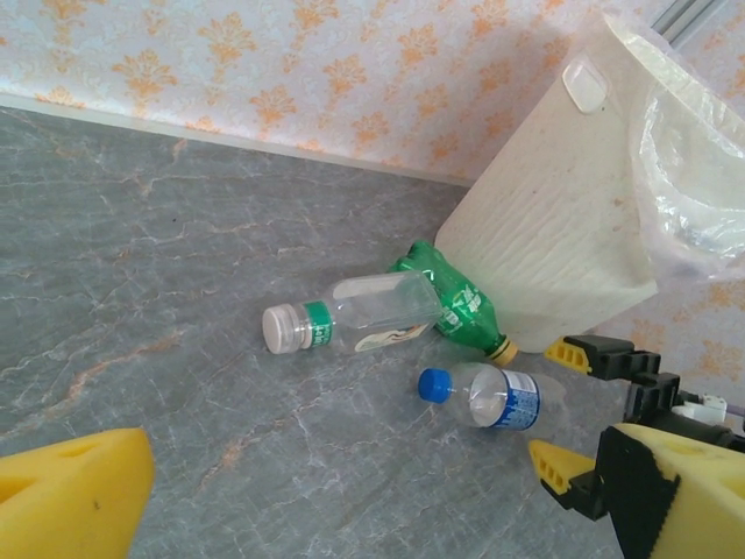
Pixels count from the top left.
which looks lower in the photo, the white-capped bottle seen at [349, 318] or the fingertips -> The fingertips.
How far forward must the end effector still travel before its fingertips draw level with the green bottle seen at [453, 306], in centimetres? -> 34.7 cm.
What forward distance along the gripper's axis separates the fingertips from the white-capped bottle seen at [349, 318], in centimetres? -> 27.3 cm.
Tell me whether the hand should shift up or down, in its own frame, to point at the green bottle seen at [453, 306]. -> Down.
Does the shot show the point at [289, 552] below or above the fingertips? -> Below.
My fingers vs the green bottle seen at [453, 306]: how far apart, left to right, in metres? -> 0.083 m to the right.
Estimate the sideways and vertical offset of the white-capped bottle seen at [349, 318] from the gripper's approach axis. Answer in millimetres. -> 20 mm to the left and 130 mm down.
